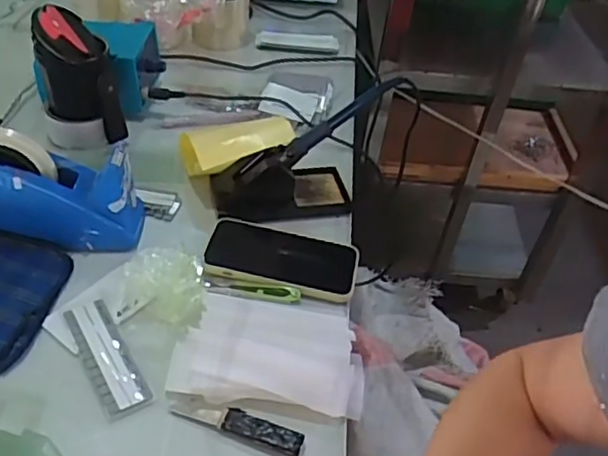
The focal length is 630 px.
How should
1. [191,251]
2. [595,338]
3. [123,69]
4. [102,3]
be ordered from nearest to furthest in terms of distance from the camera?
[595,338] → [191,251] → [123,69] → [102,3]

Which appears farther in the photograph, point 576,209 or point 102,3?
point 576,209

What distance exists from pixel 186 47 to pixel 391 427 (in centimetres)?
69.9

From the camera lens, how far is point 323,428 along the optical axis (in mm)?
548

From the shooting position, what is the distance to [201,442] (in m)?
0.53

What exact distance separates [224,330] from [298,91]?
0.49 meters

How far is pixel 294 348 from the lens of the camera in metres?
0.57

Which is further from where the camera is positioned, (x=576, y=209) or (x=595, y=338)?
(x=576, y=209)

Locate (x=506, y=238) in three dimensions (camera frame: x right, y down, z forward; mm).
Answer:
(541, 27, 1722)

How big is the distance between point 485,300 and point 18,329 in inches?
58.04

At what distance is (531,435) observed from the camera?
0.45 meters

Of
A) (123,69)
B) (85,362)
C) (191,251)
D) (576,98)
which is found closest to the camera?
(85,362)

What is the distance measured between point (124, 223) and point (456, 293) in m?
1.30

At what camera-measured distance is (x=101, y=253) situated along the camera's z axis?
2.218 ft

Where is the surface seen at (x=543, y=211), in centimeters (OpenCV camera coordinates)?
(61.6, -4.2, 166.0)

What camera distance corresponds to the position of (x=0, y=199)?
0.63 m

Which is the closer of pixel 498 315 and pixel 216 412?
pixel 216 412

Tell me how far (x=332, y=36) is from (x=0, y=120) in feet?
1.93

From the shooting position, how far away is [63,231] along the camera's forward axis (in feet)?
2.16

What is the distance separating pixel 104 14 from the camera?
0.98 meters

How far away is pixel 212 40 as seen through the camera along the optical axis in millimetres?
1043

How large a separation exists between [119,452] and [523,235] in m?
1.43

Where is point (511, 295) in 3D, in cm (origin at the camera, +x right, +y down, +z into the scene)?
(57.9, 18.9, 180.5)
